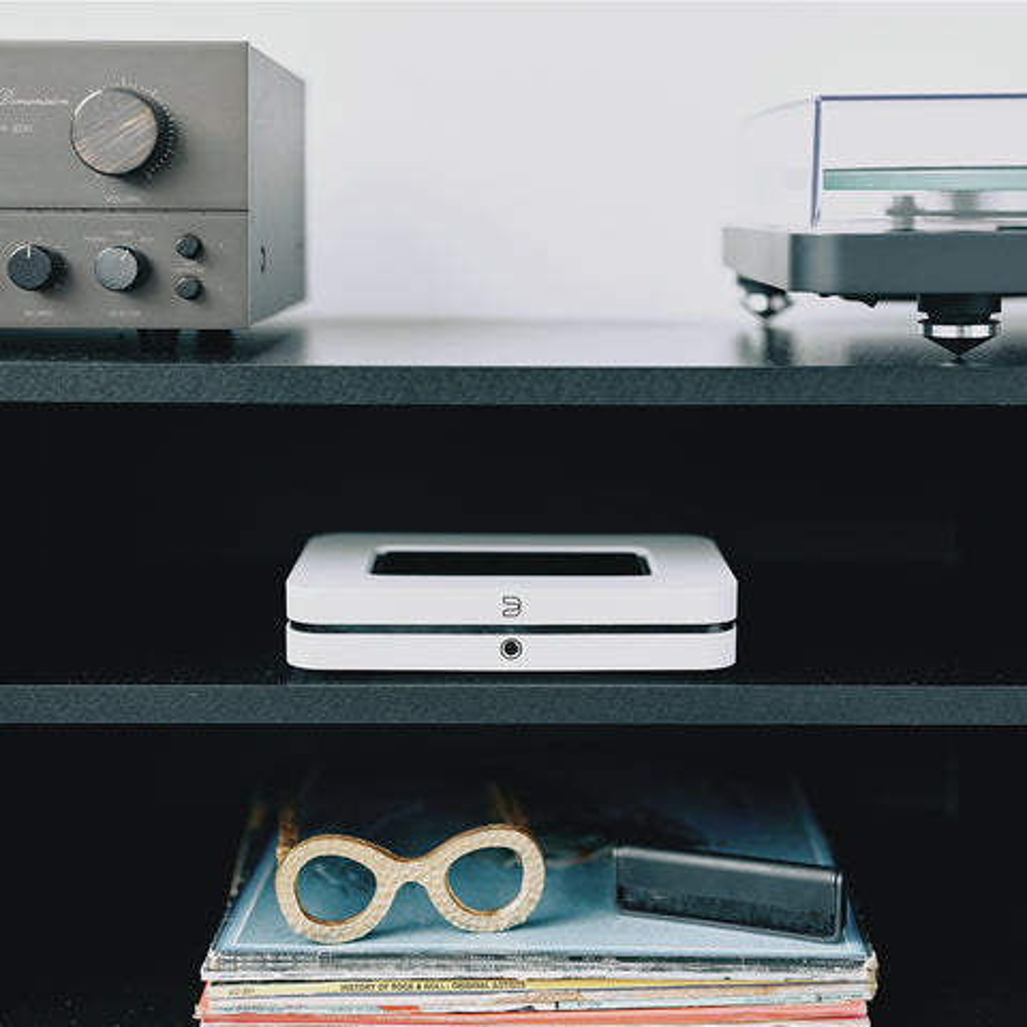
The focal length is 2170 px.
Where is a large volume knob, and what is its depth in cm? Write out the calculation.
Position in the image: (116, 131)
Edge pixels: (71, 133), (165, 127)
Apparent size = sqrt((165 - 71)^2 + (133 - 127)^2) = 94 px
True size ≈ 4.5 cm
Depth = focal length * true size / apparent size = 2170 * 4.5 / 94 = 103.9 cm
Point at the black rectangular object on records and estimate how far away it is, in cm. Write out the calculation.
Position in the image: (732, 891)
Edge pixels: (615, 874), (844, 906)
Apparent size = sqrt((844 - 615)^2 + (906 - 874)^2) = 231 px
True size ≈ 11.9 cm
Depth = focal length * true size / apparent size = 2170 * 11.9 / 231 = 111.8 cm
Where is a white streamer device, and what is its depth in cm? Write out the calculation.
Position in the image: (512, 602)
Edge pixels: (289, 602), (734, 602)
Apparent size = 734 - 289 = 445 px
True size ≈ 21.6 cm
Depth = focal length * true size / apparent size = 2170 * 21.6 / 445 = 105.3 cm
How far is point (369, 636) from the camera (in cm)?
105.0
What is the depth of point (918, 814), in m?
1.404
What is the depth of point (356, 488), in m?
1.375
